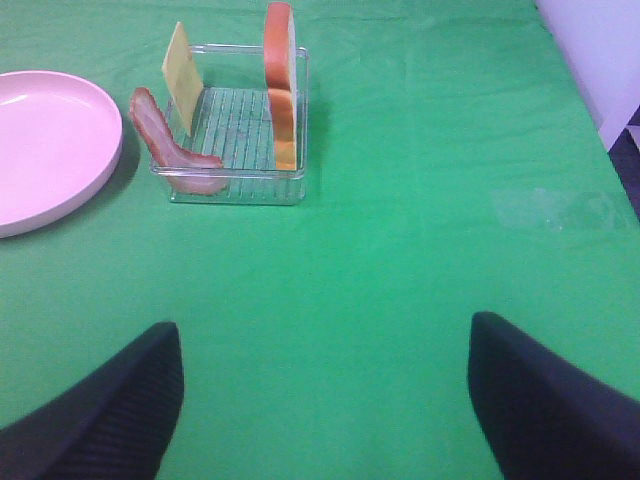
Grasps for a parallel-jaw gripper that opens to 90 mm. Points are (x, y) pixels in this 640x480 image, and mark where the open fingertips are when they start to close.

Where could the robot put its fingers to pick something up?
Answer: [[200, 200], [204, 146]]

